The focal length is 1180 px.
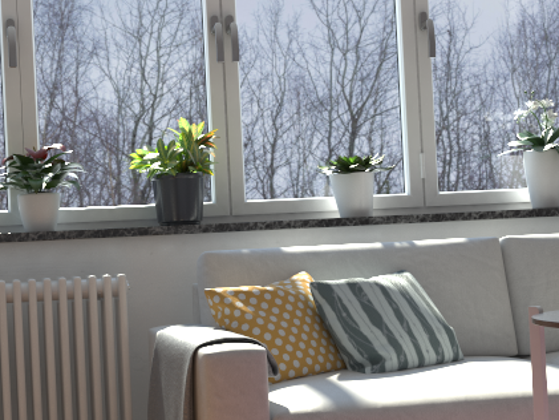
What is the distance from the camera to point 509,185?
4728 mm

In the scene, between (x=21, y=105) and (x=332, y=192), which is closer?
(x=21, y=105)

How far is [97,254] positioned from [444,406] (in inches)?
56.5

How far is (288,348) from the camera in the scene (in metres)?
3.46

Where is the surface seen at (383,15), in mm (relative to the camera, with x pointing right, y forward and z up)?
(394, 4614, 749)

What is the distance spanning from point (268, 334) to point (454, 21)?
1800 mm

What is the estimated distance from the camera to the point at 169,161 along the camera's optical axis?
13.4 ft

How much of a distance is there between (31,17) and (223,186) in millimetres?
938

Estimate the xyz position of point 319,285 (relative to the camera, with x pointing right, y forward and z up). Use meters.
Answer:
(0.12, 3.59, -0.23)

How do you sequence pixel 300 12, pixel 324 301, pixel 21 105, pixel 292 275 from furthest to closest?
1. pixel 300 12
2. pixel 21 105
3. pixel 292 275
4. pixel 324 301

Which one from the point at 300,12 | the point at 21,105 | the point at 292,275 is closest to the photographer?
the point at 292,275

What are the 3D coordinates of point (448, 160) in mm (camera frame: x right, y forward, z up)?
(648, 4662, 192)

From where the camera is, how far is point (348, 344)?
139 inches

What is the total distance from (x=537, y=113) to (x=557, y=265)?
90cm

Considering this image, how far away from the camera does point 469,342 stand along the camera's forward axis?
393 centimetres

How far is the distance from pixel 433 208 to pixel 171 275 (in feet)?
3.65

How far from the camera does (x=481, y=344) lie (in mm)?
3944

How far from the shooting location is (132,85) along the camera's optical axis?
4.35 meters

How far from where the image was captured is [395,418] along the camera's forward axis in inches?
122

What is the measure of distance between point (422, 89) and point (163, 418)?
1.81 meters

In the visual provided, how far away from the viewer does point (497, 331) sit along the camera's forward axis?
3.97m

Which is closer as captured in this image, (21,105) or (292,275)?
(292,275)
